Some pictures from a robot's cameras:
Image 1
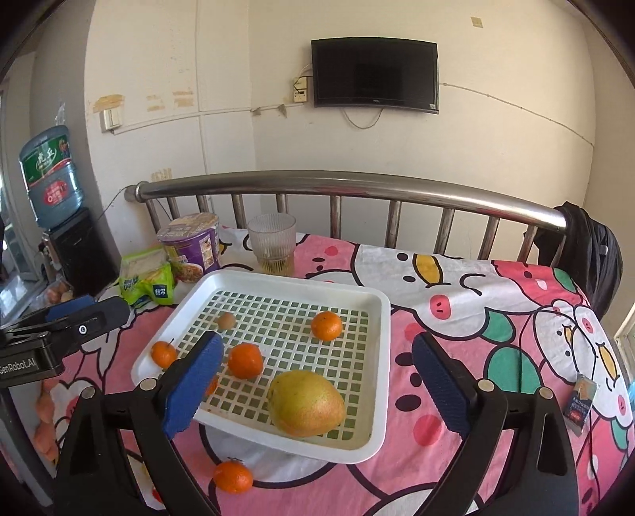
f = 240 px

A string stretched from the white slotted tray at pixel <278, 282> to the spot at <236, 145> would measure 137.9 centimetres.
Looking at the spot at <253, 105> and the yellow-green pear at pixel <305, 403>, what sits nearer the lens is the yellow-green pear at pixel <305, 403>.
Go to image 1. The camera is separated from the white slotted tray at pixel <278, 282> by 39.3 centimetres.
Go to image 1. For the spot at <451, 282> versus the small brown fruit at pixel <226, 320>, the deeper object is the spot at <451, 282>.
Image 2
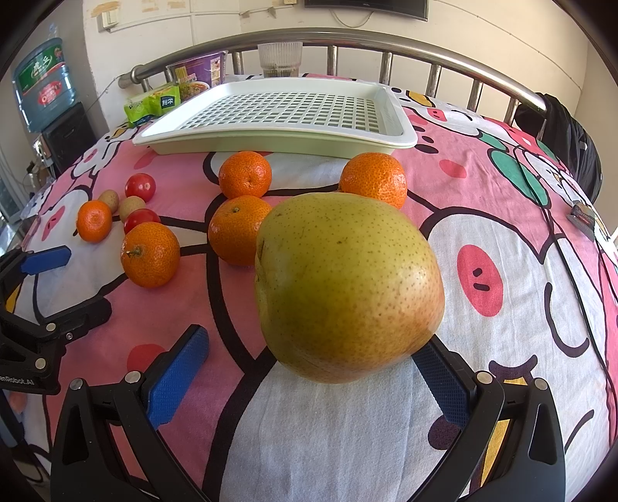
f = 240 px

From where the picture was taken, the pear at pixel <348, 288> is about 5.2 centimetres away.
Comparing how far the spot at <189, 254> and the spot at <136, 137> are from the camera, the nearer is the spot at <189, 254>.
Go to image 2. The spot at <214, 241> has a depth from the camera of 12.2 centimetres.
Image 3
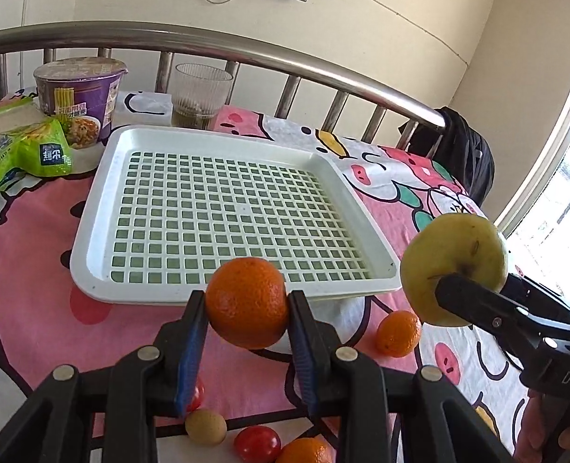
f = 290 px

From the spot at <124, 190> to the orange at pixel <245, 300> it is 24.0 centimetres.
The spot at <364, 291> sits 25.6 centimetres from the camera.
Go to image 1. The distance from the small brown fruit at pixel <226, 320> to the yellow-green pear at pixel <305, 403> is 19.2 centimetres.
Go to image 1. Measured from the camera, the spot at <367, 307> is 36.5 centimetres away.
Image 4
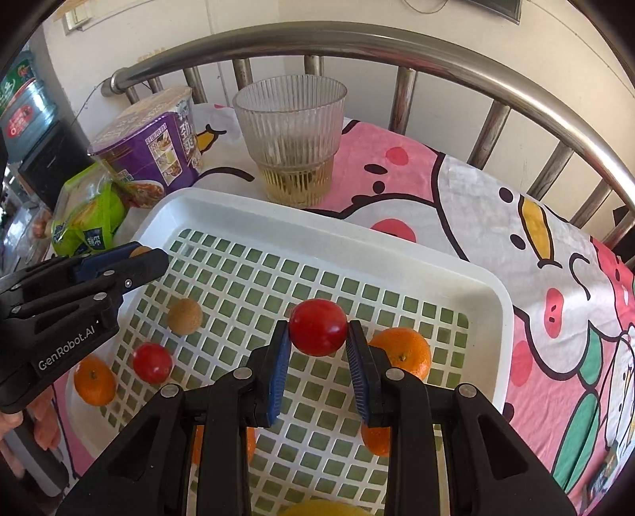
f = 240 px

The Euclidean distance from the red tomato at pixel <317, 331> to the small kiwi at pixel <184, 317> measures 9.7 centimetres.
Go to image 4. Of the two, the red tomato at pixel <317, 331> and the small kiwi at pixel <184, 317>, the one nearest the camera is the red tomato.
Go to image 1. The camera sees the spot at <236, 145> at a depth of 141.0 centimetres.
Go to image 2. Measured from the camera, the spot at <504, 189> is 20.0 centimetres away.
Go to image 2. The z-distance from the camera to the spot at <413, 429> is 8.2 centimetres.
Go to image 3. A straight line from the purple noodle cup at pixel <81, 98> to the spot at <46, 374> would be 30.0 centimetres long.
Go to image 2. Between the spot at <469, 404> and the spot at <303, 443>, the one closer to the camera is the spot at <469, 404>.
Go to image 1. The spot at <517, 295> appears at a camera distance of 37.3 centimetres.
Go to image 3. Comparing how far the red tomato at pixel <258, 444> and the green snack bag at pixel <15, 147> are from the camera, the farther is the green snack bag.
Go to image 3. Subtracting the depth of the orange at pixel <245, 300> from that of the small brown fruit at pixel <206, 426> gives 4.3 centimetres.
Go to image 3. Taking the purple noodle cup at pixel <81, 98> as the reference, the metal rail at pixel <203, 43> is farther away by 21.8 centimetres.
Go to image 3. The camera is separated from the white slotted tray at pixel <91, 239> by 18.7 centimetres.
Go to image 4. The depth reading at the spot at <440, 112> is 27.3 centimetres.
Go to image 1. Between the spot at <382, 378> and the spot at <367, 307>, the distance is 13.7 centimetres.
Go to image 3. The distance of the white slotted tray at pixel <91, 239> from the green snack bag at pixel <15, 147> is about 15.9 centimetres.
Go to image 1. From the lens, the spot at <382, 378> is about 24.2 centimetres away.
